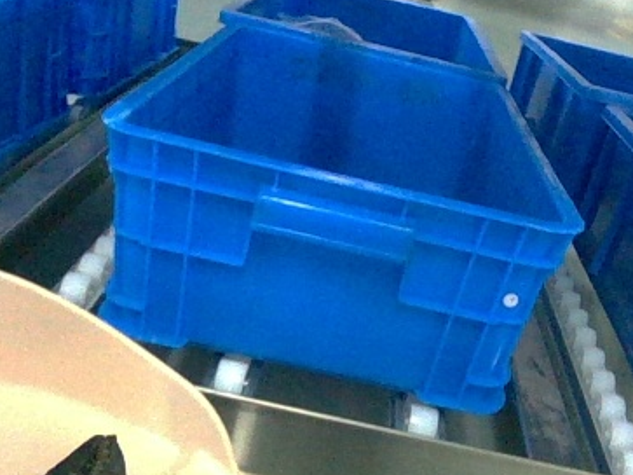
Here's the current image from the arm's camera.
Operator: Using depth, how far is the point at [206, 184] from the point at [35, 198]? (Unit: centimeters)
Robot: It comes to 27.5 cm.
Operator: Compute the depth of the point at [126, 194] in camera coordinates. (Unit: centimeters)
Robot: It's 46.8 cm away.
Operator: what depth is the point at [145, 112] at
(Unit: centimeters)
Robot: Approximately 50.7 cm.
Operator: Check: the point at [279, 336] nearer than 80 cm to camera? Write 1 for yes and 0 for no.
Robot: 1
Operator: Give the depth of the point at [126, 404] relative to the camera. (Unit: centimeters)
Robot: It's about 26.9 cm away.
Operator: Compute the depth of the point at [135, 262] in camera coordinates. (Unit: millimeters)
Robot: 490 mm.
